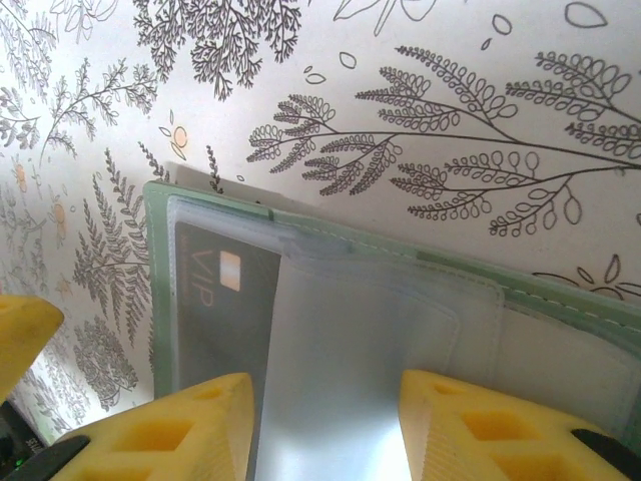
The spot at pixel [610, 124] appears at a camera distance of 0.066 m.
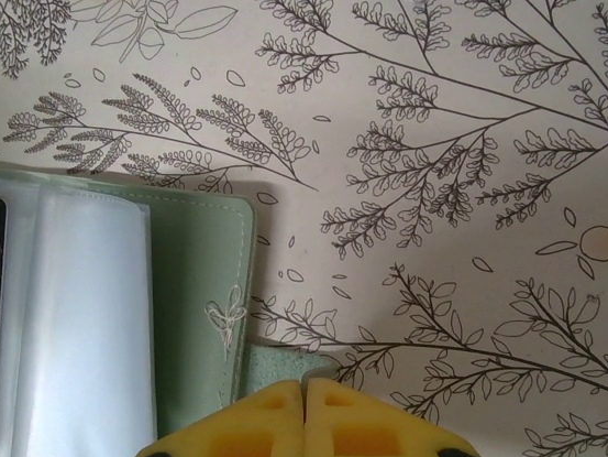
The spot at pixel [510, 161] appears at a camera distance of 0.110 m.
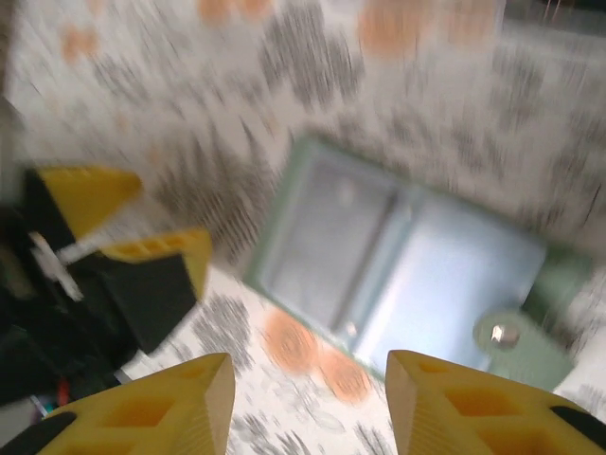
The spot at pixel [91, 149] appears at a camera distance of 0.359 m.
